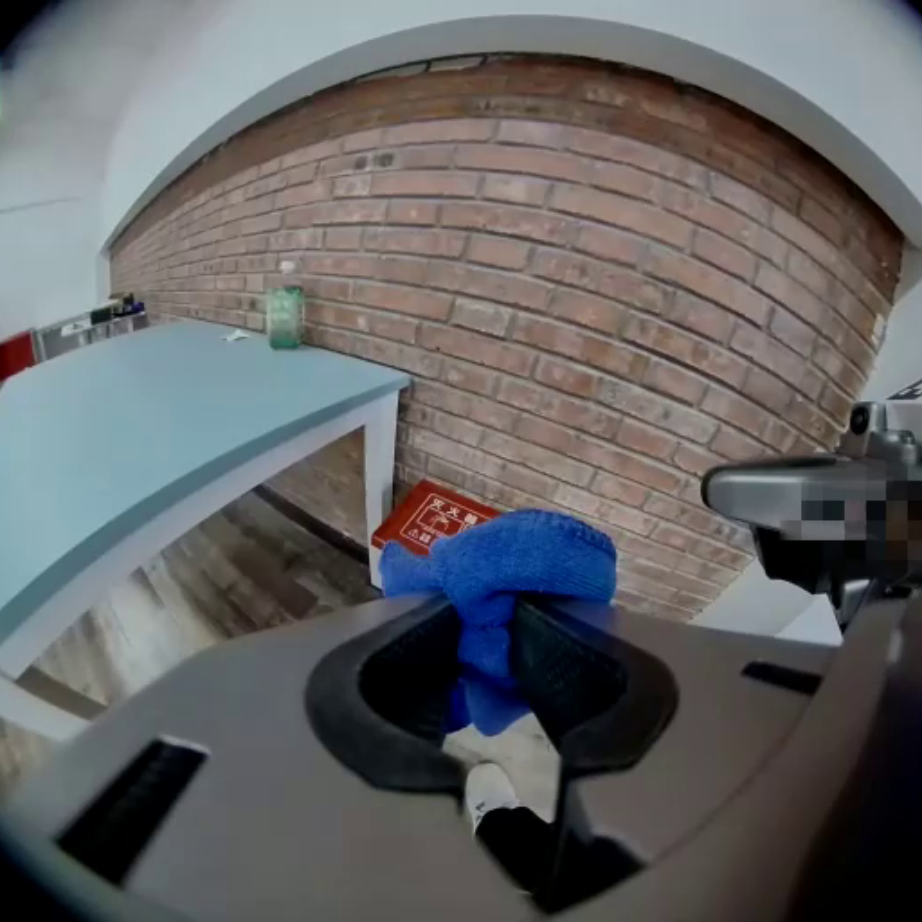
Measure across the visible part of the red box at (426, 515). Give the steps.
Real size ≈ 21.6 cm
Edges: (371, 546), (463, 495)
Size in the image = √((463 - 371)² + (546 - 495)²) = 105 px
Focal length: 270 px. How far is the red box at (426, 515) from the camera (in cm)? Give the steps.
Distance = focal length × real size / size in the image = 270 × 21.6 / 105 = 55.5 cm
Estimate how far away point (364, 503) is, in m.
0.809
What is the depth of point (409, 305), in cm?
49.9
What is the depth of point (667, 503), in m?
0.513
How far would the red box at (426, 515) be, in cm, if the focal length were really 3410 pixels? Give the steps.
Distance = focal length × real size / size in the image = 3410 × 21.6 / 105 = 701.5 cm
